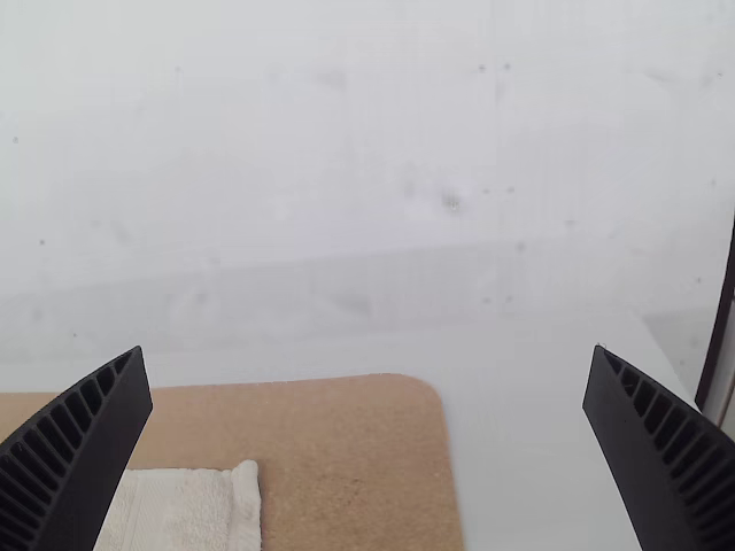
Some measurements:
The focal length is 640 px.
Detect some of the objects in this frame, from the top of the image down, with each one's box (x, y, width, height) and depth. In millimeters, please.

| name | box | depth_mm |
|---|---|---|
| brown board | [0, 374, 463, 177] | 384 |
| white towel | [95, 460, 166, 91] | 353 |

